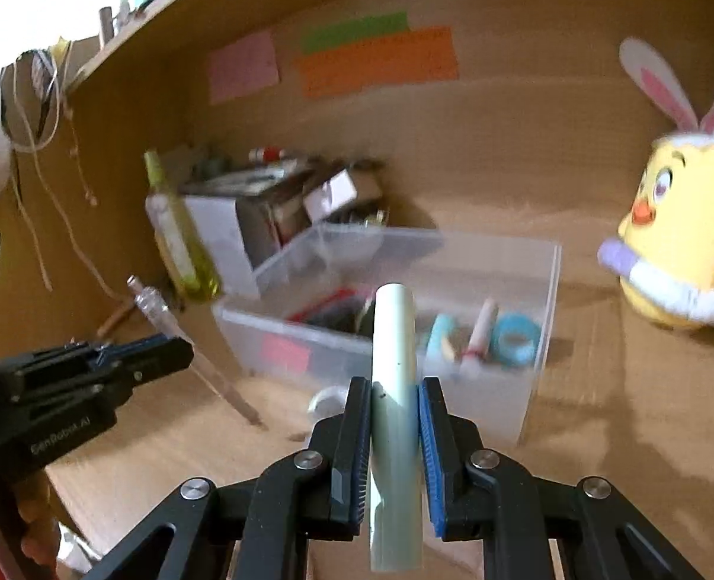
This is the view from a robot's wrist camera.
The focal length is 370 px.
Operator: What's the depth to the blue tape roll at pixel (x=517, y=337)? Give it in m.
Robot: 0.258 m
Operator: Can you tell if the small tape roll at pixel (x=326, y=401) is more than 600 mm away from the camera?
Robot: no
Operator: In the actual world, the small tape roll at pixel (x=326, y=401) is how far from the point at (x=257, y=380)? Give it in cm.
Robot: 9.8 cm
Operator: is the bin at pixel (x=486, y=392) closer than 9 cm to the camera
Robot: no
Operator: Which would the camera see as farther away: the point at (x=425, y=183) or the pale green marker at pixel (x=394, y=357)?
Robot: the point at (x=425, y=183)
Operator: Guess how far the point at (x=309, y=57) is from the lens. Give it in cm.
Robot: 40.2 cm
